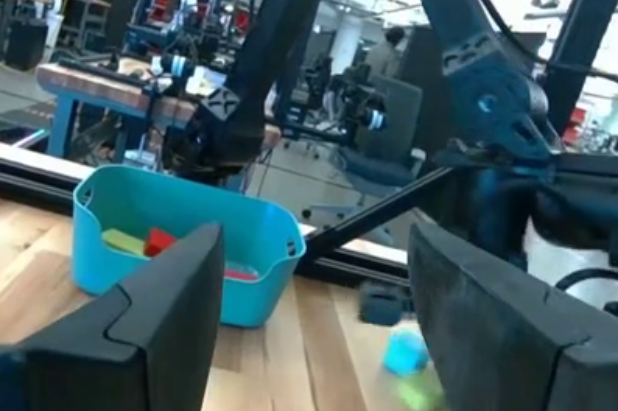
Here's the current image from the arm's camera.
* **lateral and vertical fingertip move to the light blue block near (405,351):** right: 104 millimeters / down: 255 millimeters
* **TCP approach offset of the light blue block near (405,351):** 265 millimeters
* **fingertip-to-green block near (421,389) lateral offset:** right: 111 millimeters
* **the green block near (421,389) forward distance from tips along the gripper's pointing direction:** 235 millimeters
